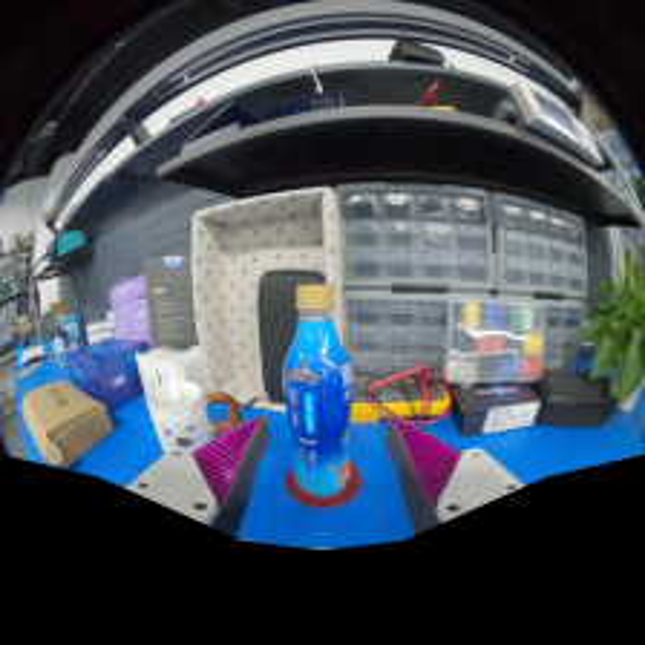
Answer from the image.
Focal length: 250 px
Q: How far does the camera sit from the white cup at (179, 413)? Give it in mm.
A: 238 millimetres
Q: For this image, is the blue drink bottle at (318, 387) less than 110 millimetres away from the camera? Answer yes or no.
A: No
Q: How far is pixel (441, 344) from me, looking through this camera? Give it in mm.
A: 410 millimetres
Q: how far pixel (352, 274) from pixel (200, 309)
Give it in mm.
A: 275 millimetres
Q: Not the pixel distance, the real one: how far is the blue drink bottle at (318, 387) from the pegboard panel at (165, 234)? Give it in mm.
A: 865 millimetres
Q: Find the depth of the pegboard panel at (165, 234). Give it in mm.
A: 734 millimetres
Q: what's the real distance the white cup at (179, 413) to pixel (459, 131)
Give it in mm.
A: 505 millimetres
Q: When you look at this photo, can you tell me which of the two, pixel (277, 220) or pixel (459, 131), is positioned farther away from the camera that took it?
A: Pixel (277, 220)
